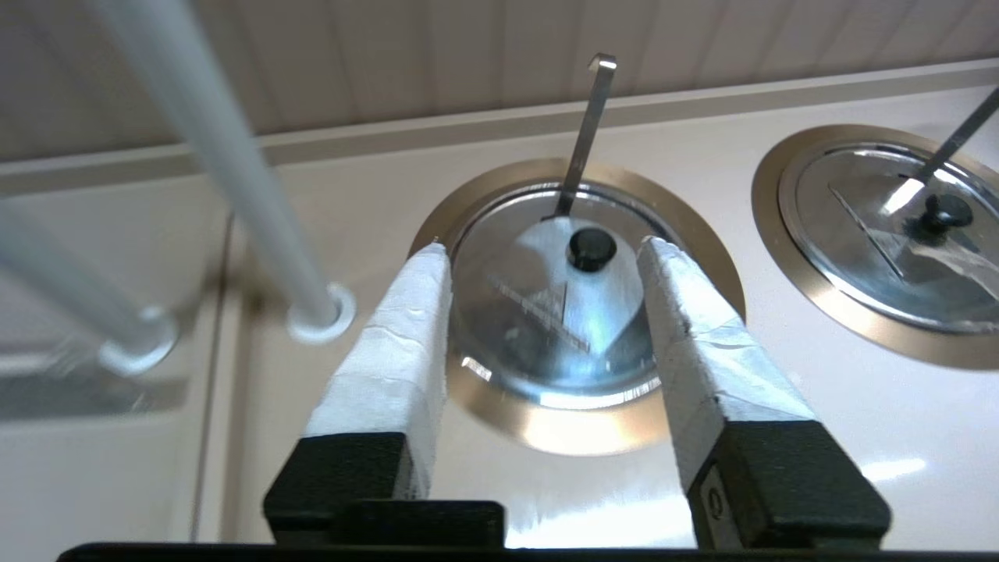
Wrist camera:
Query: Using depth, how far is the twin lid seen at <858, 242> from the stainless lid seen at <546, 328>?
Result: 0.326m.
Query: I need the width of the black knob.
Result: 0.044m.
Query: Where along the depth axis is the twin lid seen at <858, 242>, counting from the camera?
Result: 0.495m.
Query: Guess how far the stainless lid seen at <546, 328> is from the lens.
Result: 0.448m.
Query: So how far away from us is the black knob in this picture?
Result: 0.466m.
